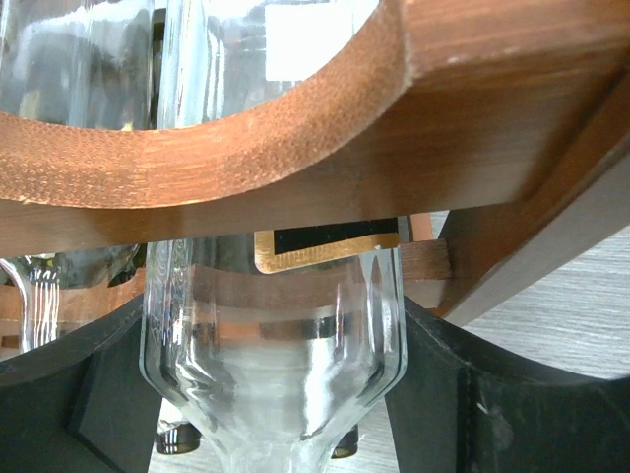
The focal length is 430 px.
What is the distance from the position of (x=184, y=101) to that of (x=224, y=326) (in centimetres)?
5.7

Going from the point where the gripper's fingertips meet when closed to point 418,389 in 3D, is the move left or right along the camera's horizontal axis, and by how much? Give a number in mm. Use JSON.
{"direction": "right", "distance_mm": 40}

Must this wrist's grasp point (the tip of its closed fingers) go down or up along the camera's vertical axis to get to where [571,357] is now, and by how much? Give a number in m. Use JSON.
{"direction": "down", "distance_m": 0.054}

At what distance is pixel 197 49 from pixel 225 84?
0.013 metres

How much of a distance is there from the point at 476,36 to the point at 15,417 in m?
0.078

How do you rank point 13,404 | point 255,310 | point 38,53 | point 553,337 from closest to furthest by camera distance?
point 13,404, point 255,310, point 38,53, point 553,337

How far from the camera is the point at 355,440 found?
0.799ft

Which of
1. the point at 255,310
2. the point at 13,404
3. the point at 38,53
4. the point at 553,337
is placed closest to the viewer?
the point at 13,404

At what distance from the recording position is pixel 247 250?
0.098 m

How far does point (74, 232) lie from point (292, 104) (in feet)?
0.153

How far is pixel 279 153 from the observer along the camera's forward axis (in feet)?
0.225

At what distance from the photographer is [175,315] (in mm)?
97

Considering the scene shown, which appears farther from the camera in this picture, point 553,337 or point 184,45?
point 553,337

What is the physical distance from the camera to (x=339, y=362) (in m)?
0.098

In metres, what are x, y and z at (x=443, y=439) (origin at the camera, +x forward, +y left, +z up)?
(0.088, -0.026, -0.041)

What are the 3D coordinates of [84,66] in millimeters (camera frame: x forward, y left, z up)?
(192, 109, 80)

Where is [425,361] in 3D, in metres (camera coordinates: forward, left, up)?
(0.098, -0.025, -0.028)

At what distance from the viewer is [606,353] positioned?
10.58 inches

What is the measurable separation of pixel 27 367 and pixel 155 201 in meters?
0.038

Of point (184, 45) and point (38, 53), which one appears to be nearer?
point (184, 45)

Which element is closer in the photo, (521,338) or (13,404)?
(13,404)

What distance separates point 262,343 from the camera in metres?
0.097

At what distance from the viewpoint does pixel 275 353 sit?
0.097 meters

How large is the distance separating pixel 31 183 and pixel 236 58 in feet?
0.207

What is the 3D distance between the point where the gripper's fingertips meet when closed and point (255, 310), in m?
0.052

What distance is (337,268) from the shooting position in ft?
0.325

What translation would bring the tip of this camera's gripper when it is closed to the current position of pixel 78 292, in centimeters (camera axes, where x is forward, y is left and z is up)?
(1.6, 8.1, -0.3)
